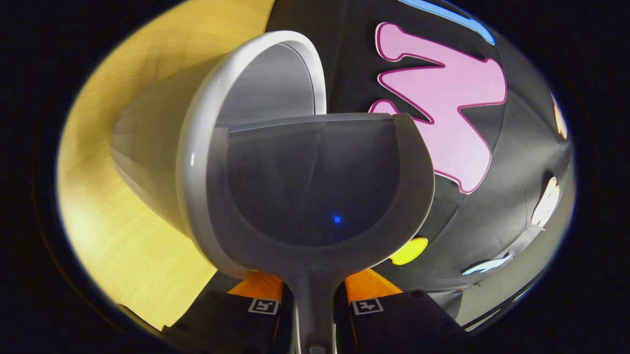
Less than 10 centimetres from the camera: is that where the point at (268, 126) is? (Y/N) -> N
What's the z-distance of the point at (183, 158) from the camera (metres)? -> 0.05 metres
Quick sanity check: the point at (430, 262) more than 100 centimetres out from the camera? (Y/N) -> N
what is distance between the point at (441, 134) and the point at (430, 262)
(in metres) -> 0.70 metres
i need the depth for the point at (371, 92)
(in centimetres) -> 45 centimetres
